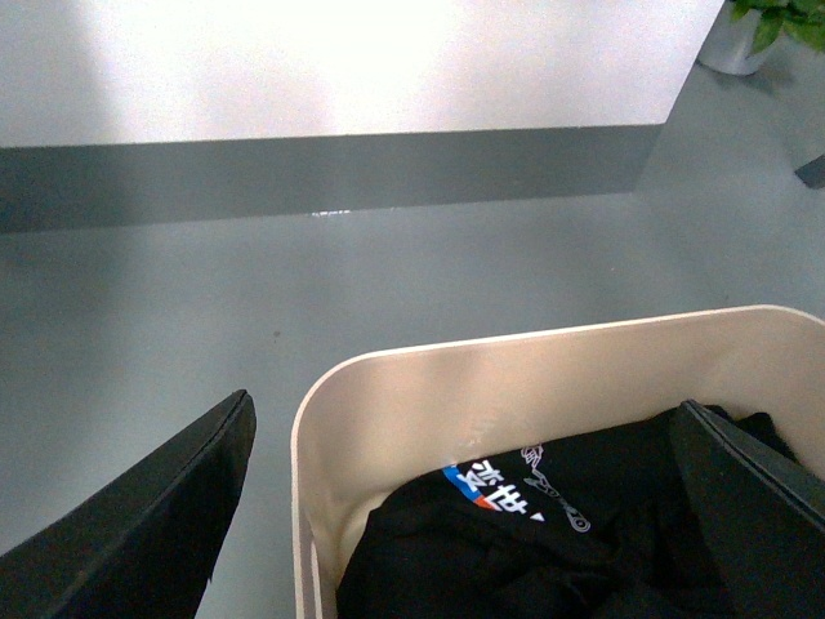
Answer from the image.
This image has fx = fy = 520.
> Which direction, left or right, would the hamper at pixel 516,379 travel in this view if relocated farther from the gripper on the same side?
right
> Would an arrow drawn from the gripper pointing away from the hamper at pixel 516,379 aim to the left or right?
left
